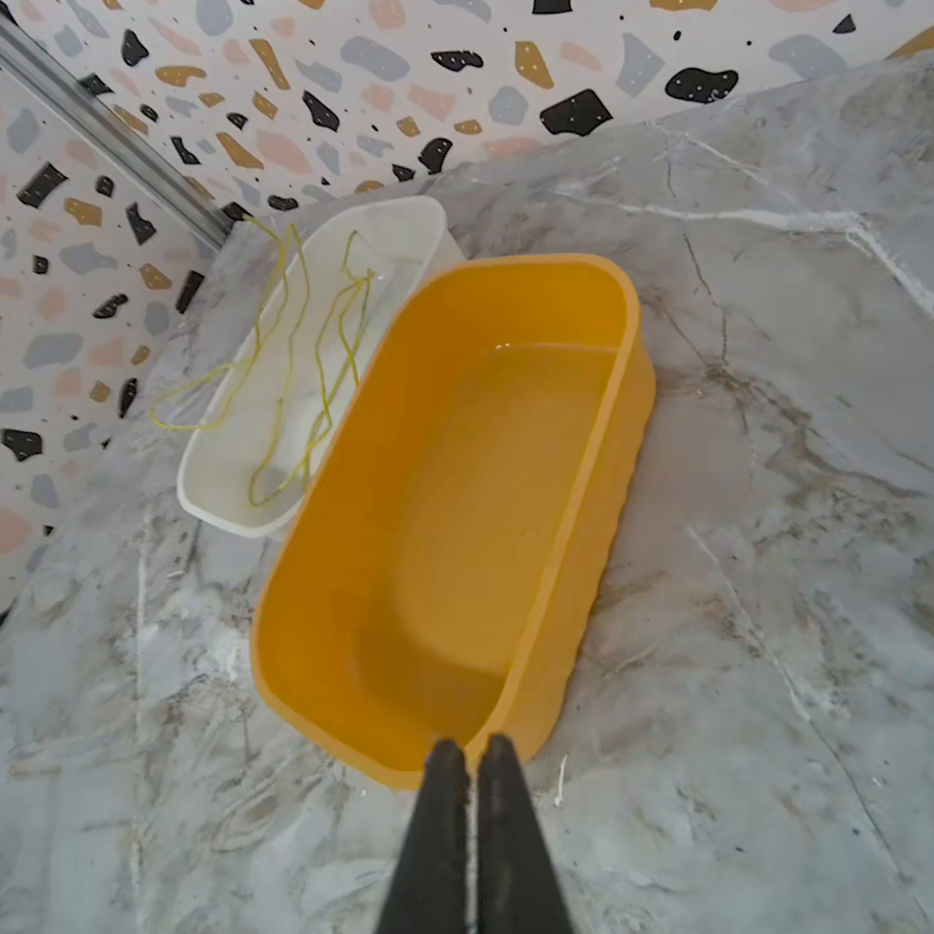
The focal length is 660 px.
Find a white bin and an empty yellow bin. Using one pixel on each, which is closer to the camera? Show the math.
White bin: at (411, 230), depth: about 49.7 cm
Empty yellow bin: at (462, 505), depth: about 38.2 cm
Comparison: 38.2 < 49.7
Answer: empty yellow bin
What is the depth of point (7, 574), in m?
0.712
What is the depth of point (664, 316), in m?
0.375
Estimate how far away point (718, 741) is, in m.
0.258
